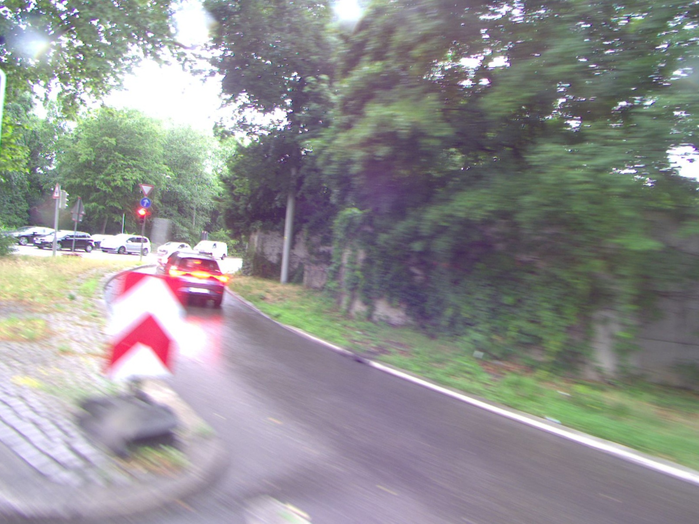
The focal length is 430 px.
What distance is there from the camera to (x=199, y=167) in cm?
6394

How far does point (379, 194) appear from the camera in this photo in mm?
9812

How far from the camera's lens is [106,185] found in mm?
53162

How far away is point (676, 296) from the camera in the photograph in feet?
27.3

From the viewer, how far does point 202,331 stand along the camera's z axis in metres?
8.91

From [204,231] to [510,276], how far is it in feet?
249

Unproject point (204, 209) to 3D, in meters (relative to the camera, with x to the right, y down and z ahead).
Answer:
(-25.60, -8.89, 77.45)

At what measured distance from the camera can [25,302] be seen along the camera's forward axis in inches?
323

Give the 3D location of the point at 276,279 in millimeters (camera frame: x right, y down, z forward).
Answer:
(-3900, 919, 23232)

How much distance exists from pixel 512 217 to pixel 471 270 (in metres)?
1.98

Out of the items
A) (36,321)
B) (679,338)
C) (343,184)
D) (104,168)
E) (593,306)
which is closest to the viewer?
(36,321)

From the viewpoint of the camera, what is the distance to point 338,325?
11.3 metres

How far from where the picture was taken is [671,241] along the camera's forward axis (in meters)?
8.36

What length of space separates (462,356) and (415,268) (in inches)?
150

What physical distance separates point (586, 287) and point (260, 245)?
1891 centimetres

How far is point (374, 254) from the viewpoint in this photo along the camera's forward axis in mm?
12028

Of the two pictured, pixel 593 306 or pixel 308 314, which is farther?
pixel 308 314

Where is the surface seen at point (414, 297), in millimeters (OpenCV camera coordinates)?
(1786, 934, 11650)

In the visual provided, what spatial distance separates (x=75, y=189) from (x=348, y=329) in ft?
186

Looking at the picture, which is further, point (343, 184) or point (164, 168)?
point (164, 168)

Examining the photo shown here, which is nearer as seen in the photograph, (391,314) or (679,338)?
(679,338)

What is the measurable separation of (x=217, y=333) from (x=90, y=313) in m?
2.30

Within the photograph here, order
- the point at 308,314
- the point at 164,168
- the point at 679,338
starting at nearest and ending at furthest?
the point at 679,338 → the point at 308,314 → the point at 164,168
